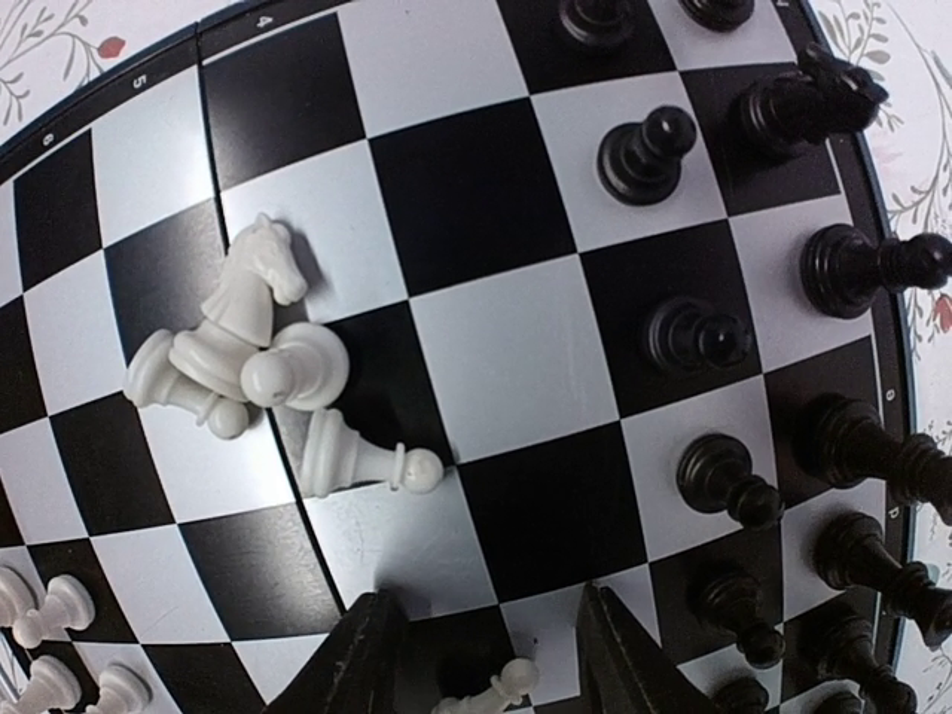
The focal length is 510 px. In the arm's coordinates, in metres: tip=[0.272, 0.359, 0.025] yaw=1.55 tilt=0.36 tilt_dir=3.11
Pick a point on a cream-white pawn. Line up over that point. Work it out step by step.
Cream-white pawn: at (516, 680)
Going straight down, the gripper lands at: (485, 610)
Error right in the image: about 0.006 m
Error up in the image: about -0.016 m
Image right, in the arm's axes = (cos(yaw), sin(yaw)) = (cos(1.55), sin(1.55)) = (0.021, 1.000)
Image up, in the arm's axes = (-sin(yaw), cos(yaw)) = (-1.000, 0.021)
Move = error right * image right + error up * image up = 0.006 * (0.021, 1.000) + (-0.016) * (-1.000, 0.021) = (0.016, 0.006) m
Target = tip + move = (0.272, 0.359) + (0.016, 0.006) = (0.288, 0.365) m
Distance to move = sqrt(0.016^2 + 0.006^2) = 0.017 m
Lined up already (within 0.02 m)? 0.017 < 0.02, so yes
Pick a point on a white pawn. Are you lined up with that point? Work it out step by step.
White pawn: at (342, 460)
Going straight down, the gripper lands at: (485, 610)
Error right in the image: about -0.023 m
Error up in the image: about 0.037 m
Image right, in the arm's axes = (cos(yaw), sin(yaw)) = (cos(1.55), sin(1.55)) = (0.021, 1.000)
Image up, in the arm's axes = (-sin(yaw), cos(yaw)) = (-1.000, 0.021)
Move = error right * image right + error up * image up = -0.023 * (0.021, 1.000) + 0.037 * (-1.000, 0.021) = (-0.037, -0.022) m
Target = tip + move = (0.272, 0.359) + (-0.037, -0.022) = (0.235, 0.337) m
Distance to move = sqrt((-0.037)^2 + (-0.022)^2) = 0.043 m
Lined up (within 0.02 m)? 0.043 >= 0.02, so no
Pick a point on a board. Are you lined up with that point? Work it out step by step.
Board: at (418, 137)
Going straight down, the gripper lands at: (485, 610)
Error right in the image: about -0.010 m
Error up in the image: about 0.093 m
Image right, in the arm's axes = (cos(yaw), sin(yaw)) = (cos(1.55), sin(1.55)) = (0.021, 1.000)
Image up, in the arm's axes = (-sin(yaw), cos(yaw)) = (-1.000, 0.021)
Move = error right * image right + error up * image up = -0.010 * (0.021, 1.000) + 0.093 * (-1.000, 0.021) = (-0.093, -0.008) m
Target = tip + move = (0.272, 0.359) + (-0.093, -0.008) = (0.179, 0.351) m
Distance to move = sqrt((-0.093)^2 + (-0.008)^2) = 0.093 m
Lined up (within 0.02 m)? 0.093 >= 0.02, so no
